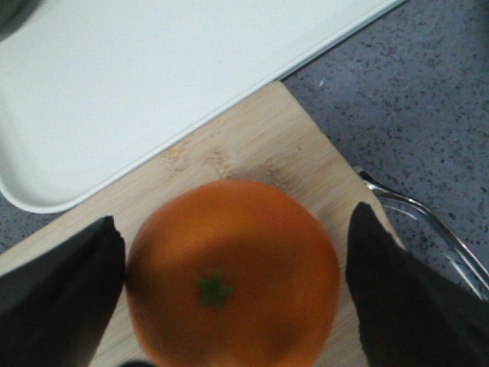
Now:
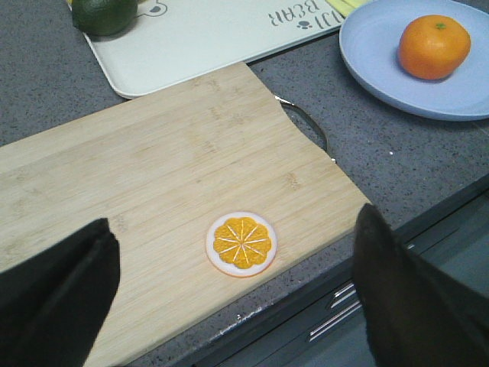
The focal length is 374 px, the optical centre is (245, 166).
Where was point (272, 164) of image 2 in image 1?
out of view
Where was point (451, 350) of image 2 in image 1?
on the gripper
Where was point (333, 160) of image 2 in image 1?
out of view
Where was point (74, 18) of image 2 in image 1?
out of view
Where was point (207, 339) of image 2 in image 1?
out of view
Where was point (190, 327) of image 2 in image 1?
out of view
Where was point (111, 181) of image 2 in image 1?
out of view
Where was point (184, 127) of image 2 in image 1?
hidden
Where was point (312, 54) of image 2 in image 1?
[433, 24]
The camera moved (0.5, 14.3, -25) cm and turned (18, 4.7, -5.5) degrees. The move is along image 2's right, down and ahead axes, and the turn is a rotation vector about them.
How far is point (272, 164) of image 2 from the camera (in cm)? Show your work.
Same point in image 1: out of view, so can't triangulate
Depth by eye: about 35.7 cm
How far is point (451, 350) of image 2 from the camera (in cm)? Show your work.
Same point in image 1: it moves with the camera, so can't triangulate
Depth by eye: about 6.9 cm
